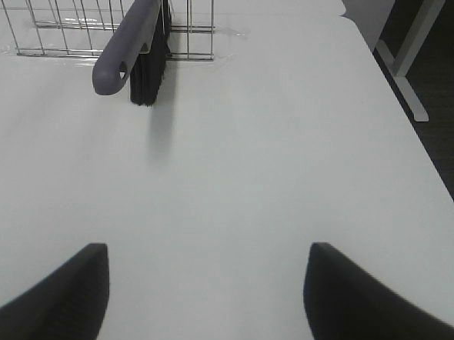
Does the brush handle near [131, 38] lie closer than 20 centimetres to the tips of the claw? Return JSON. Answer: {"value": false}
